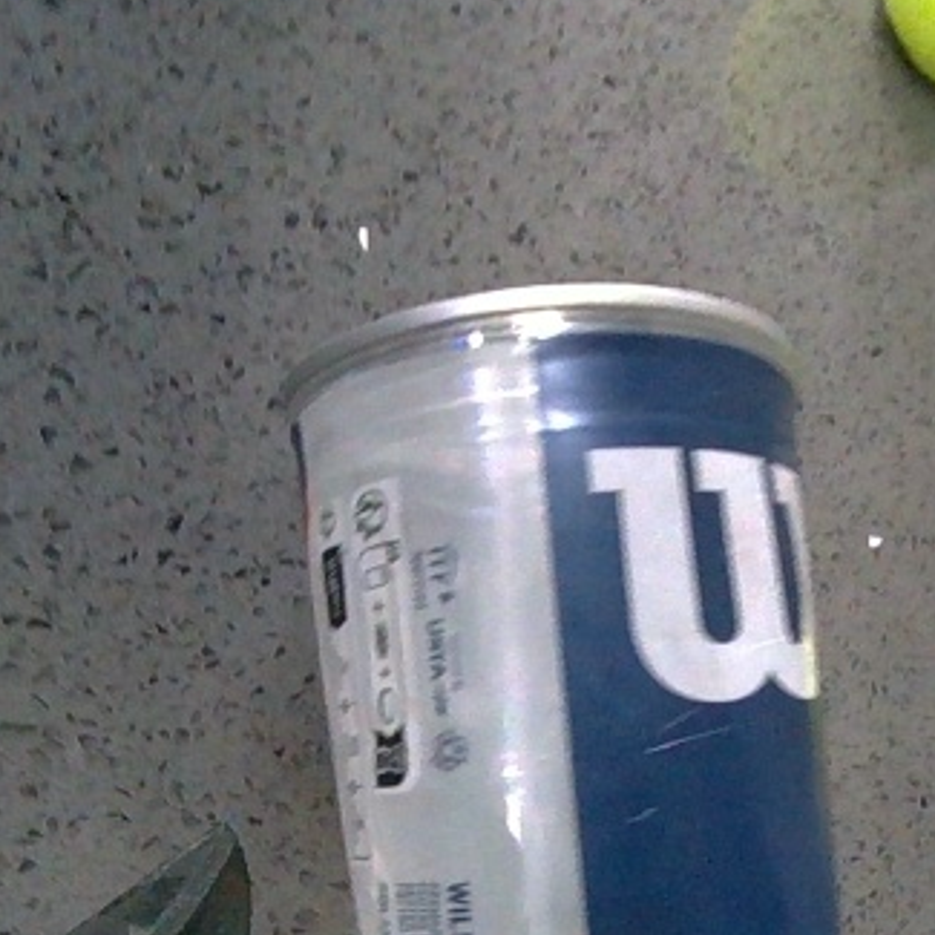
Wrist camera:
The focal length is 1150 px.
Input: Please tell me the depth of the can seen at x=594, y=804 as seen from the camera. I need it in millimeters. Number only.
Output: 117
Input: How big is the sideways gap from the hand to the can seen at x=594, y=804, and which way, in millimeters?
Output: 11 left
